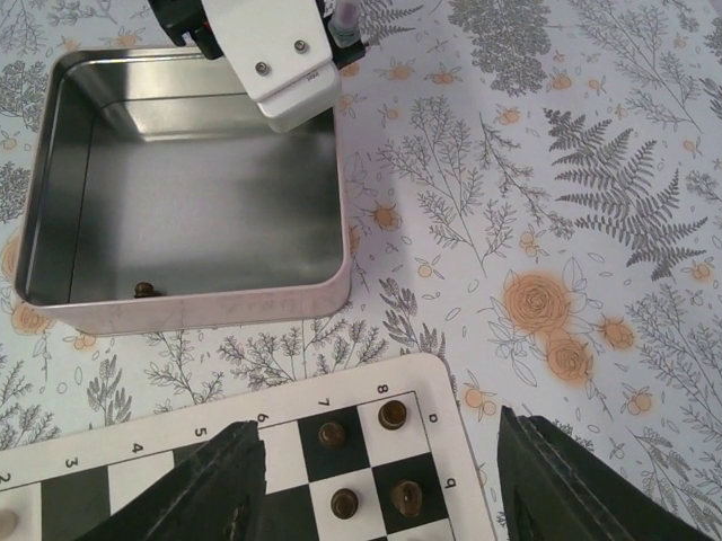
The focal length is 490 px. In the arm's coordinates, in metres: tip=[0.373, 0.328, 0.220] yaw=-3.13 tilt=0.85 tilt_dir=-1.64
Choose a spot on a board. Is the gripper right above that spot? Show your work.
Board: pixel (71, 462)
Going straight down, the gripper lands at: (365, 468)
Gap right in the image: about -0.172 m
Gap up in the image: about 0.002 m
Image right, in the arm's axes = (cos(yaw), sin(yaw)) = (cos(-3.13), sin(-3.13)) = (-1.000, -0.012)
Image up, in the arm's axes = (-sin(yaw), cos(yaw)) = (0.012, -1.000)
Move = gap right * image right + gap up * image up = -0.172 * (-1.000, -0.012) + 0.002 * (0.012, -1.000) = (0.172, 0.000) m
Goal = tip + move = (0.373, 0.328) + (0.172, 0.000) = (0.545, 0.328) m
Length of the move = sqrt(0.172^2 + 0.000^2) = 0.172 m
Lined up (within 0.02 m)? 0.172 >= 0.02, so no
